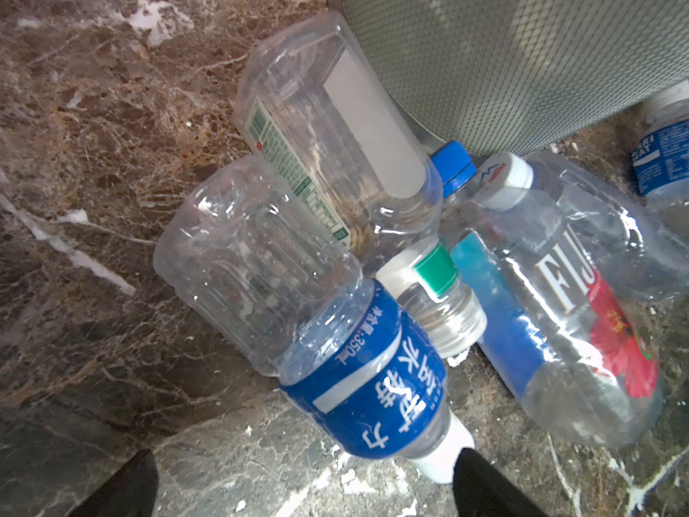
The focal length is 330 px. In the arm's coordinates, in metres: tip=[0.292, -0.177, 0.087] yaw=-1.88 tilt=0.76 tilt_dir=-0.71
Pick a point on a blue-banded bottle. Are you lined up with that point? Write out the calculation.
Blue-banded bottle: pixel (360, 387)
Spot straight below the gripper: (247, 422)
Gap right in the picture ≈ 0.028 m
Gap up in the picture ≈ 0.020 m
Picture right, in the arm's axes = (cos(yaw), sin(yaw)) = (cos(-1.88), sin(-1.88)) = (-0.304, -0.953)
Picture up, in the arm's axes = (-sin(yaw), cos(yaw)) = (0.953, -0.304)
Move = gap right · picture right + gap up · picture up = 0.028 · (-0.304, -0.953) + 0.020 · (0.953, -0.304) = (0.011, -0.033) m
Goal = tip + move = (0.292, -0.177) + (0.011, -0.033) = (0.303, -0.210) m
Distance to move = √(0.011² + (-0.033)²) = 0.035 m
Lined up (within 0.02 m)? 0.035 ≥ 0.02, so no
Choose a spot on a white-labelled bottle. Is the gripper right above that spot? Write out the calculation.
White-labelled bottle: pixel (330, 145)
Spot straight below the gripper: (247, 422)
Gap right in the picture ≈ 0.022 m
Gap up in the picture ≈ 0.115 m
Picture right, in the arm's axes = (cos(yaw), sin(yaw)) = (cos(-1.88), sin(-1.88)) = (-0.304, -0.953)
Picture up, in the arm's axes = (-sin(yaw), cos(yaw)) = (0.953, -0.304)
Move = gap right · picture right + gap up · picture up = 0.022 · (-0.304, -0.953) + 0.115 · (0.953, -0.304) = (0.103, -0.056) m
Goal = tip + move = (0.292, -0.177) + (0.103, -0.056) = (0.395, -0.233) m
Distance to move = √(0.103² + (-0.056)²) = 0.117 m
Lined up (within 0.02 m)? 0.117 ≥ 0.02, so no
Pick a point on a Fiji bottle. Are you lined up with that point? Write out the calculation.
Fiji bottle: pixel (561, 322)
Spot straight below the gripper: (247, 422)
Gap right in the picture ≈ 0.144 m
Gap up in the picture ≈ 0.045 m
Picture right, in the arm's axes = (cos(yaw), sin(yaw)) = (cos(-1.88), sin(-1.88)) = (-0.304, -0.953)
Picture up, in the arm's axes = (-sin(yaw), cos(yaw)) = (0.953, -0.304)
Move = gap right · picture right + gap up · picture up = 0.144 · (-0.304, -0.953) + 0.045 · (0.953, -0.304) = (-0.001, -0.151) m
Goal = tip + move = (0.292, -0.177) + (-0.001, -0.151) = (0.291, -0.328) m
Distance to move = √((-0.001)² + (-0.151)²) = 0.151 m
Lined up (within 0.02 m)? 0.151 ≥ 0.02, so no
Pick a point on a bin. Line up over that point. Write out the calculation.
Bin: pixel (551, 66)
Spot straight below the gripper: (247, 422)
Gap right in the picture ≈ 0.127 m
Gap up in the picture ≈ 0.160 m
Picture right, in the arm's axes = (cos(yaw), sin(yaw)) = (cos(-1.88), sin(-1.88)) = (-0.304, -0.953)
Picture up, in the arm's axes = (-sin(yaw), cos(yaw)) = (0.953, -0.304)
Move = gap right · picture right + gap up · picture up = 0.127 · (-0.304, -0.953) + 0.160 · (0.953, -0.304) = (0.114, -0.170) m
Goal = tip + move = (0.292, -0.177) + (0.114, -0.170) = (0.406, -0.347) m
Distance to move = √(0.114² + (-0.170)²) = 0.205 m
Already lined up (within 0.02 m)? 0.205 ≥ 0.02, so no
